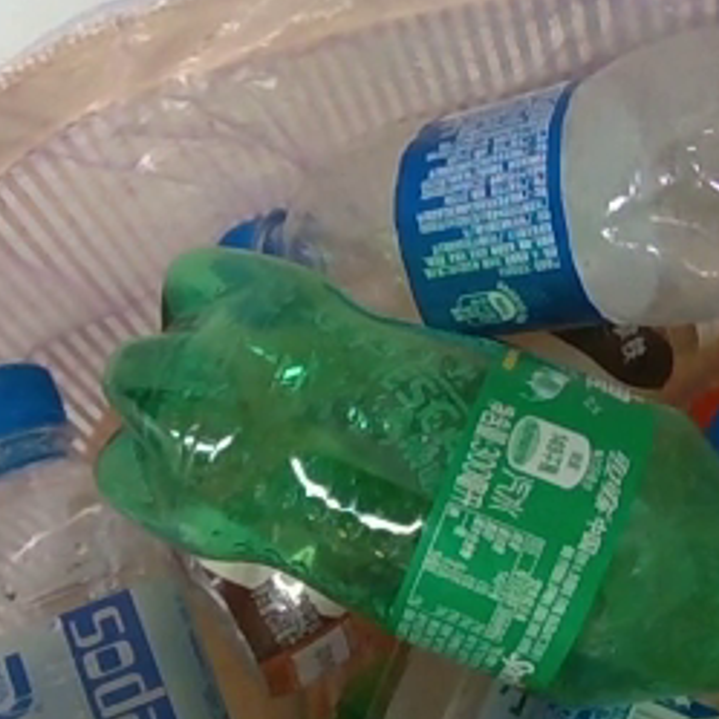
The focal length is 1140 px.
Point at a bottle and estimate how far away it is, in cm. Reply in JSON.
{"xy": [529, 521], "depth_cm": 19.6}
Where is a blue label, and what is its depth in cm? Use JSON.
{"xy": [477, 209], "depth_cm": 25.1}
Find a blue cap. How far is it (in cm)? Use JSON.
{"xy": [4, 402], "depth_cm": 27.6}
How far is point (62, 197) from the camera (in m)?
0.306
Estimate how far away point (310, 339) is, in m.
0.214
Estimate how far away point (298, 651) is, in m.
0.259
